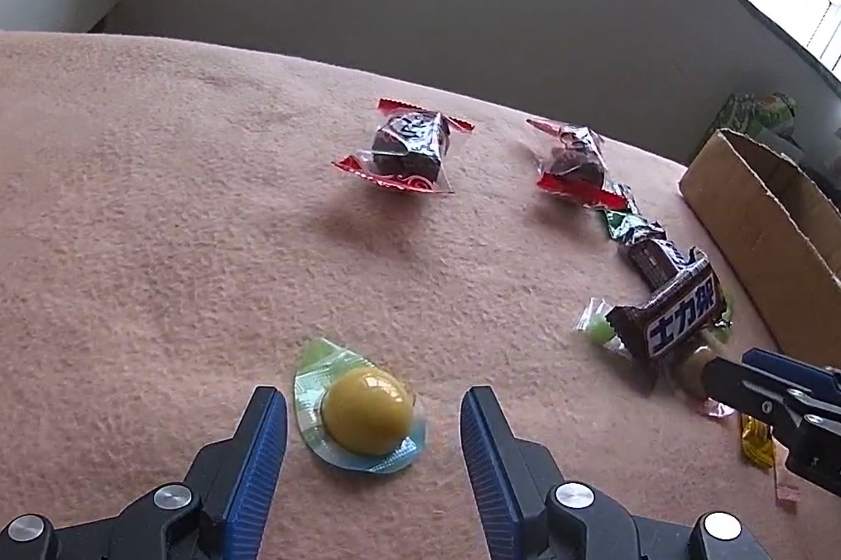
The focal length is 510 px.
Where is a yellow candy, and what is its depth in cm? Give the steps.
Pixel: (364, 407)
Edge pixels: (330, 386), (405, 436)
Size in the image = sqrt((405 - 330)^2 + (436 - 386)^2) = 90 px
Real size ≈ 2.7 cm
Distance from the camera = focal length * real size / size in the image = 510 * 2.7 / 90 = 15.3 cm
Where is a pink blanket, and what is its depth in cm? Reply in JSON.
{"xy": [42, 284], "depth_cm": 15.8}
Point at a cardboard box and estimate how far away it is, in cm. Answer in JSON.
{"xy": [782, 251], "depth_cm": 25.2}
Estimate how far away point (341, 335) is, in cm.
18.3
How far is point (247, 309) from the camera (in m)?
0.179
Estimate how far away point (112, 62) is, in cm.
26.5
